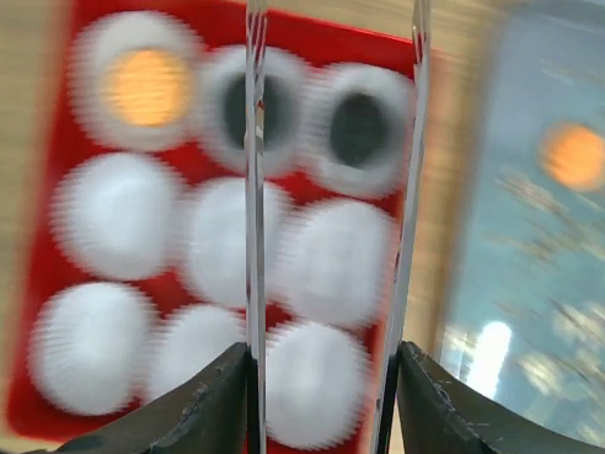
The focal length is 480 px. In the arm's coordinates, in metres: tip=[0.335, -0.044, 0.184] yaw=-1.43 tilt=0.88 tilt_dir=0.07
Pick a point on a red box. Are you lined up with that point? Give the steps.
Red box: at (322, 43)
Where the gripper would land if it went straight down: (306, 323)
Offset right in the image ≈ 0.010 m
Offset up in the image ≈ 0.166 m
Image right, in the arm's axes = (cos(yaw), sin(yaw)) = (cos(-1.43), sin(-1.43)) = (0.140, -0.990)
Image up, in the arm's axes = (-sin(yaw), cos(yaw)) = (0.990, 0.140)
Move = offset right * image right + offset up * image up = 0.010 * (0.140, -0.990) + 0.166 * (0.990, 0.140) = (0.166, 0.013) m
Goal = tip + move = (0.335, -0.044) + (0.166, 0.013) = (0.501, -0.031) m
Length of the move = sqrt(0.166^2 + 0.013^2) = 0.167 m
Lined up (within 0.02 m)? 0.167 >= 0.02, so no
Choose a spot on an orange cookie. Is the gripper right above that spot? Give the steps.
Orange cookie: at (577, 156)
Where the gripper would land if it went straight down: (306, 323)
Offset right in the image ≈ 0.180 m
Offset up in the image ≈ 0.107 m
Image right, in the arm's axes = (cos(yaw), sin(yaw)) = (cos(-1.43), sin(-1.43)) = (0.140, -0.990)
Image up, in the arm's axes = (-sin(yaw), cos(yaw)) = (0.990, 0.140)
Move = offset right * image right + offset up * image up = 0.180 * (0.140, -0.990) + 0.107 * (0.990, 0.140) = (0.131, -0.163) m
Goal = tip + move = (0.335, -0.044) + (0.131, -0.163) = (0.466, -0.207) m
Length of the move = sqrt(0.131^2 + (-0.163)^2) = 0.209 m
Lined up (within 0.02 m)? 0.209 >= 0.02, so no
